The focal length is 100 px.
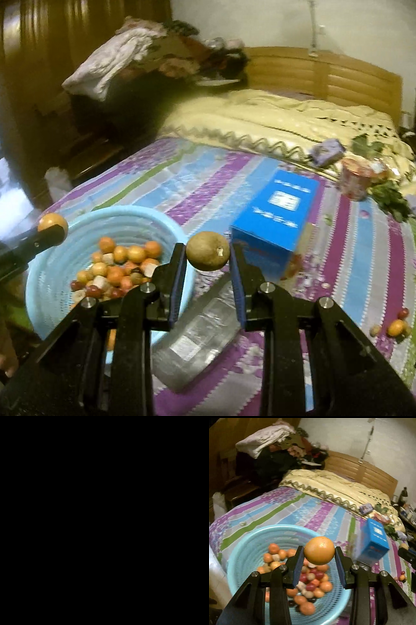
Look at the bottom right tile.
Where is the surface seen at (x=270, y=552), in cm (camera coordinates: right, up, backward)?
(-15.6, -11.2, -32.6)

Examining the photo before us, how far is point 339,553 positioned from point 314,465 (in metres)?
1.667

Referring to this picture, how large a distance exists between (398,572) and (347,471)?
1.709 metres

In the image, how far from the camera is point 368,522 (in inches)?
13.53

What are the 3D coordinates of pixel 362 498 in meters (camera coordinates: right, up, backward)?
(0.548, 0.259, -0.960)

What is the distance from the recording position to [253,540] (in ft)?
0.936

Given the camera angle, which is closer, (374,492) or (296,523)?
(296,523)

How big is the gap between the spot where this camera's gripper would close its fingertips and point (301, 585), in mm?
209

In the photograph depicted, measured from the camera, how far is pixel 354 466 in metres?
1.455

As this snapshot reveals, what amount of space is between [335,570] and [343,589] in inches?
3.27

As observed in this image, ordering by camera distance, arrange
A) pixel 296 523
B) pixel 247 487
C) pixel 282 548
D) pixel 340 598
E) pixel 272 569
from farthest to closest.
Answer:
pixel 247 487, pixel 296 523, pixel 282 548, pixel 272 569, pixel 340 598

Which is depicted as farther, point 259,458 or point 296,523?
point 259,458

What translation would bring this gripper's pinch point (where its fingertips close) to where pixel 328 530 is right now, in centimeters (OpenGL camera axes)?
(8.0, -1.0, -42.2)

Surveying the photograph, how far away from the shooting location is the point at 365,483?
1486 mm

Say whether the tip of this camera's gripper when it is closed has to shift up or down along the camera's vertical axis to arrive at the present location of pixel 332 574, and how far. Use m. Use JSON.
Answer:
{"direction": "down", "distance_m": 0.137}

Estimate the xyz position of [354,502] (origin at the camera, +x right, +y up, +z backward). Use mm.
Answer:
(371, 167, -810)

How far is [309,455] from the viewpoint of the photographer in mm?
1399

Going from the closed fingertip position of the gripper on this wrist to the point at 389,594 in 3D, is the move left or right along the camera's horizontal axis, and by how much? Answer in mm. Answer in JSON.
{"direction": "right", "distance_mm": 40}

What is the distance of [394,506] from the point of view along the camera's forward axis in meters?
1.205

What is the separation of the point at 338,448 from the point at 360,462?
0.487 meters

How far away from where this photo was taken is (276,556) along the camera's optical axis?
12.83 inches

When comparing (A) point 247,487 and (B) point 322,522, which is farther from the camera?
(A) point 247,487

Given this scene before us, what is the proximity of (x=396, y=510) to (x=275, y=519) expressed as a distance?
4.553ft

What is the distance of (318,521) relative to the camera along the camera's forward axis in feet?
1.974

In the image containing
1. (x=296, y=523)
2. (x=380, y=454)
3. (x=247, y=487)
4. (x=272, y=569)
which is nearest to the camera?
(x=272, y=569)

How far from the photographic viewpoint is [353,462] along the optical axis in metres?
1.434

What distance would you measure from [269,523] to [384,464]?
6.515 ft
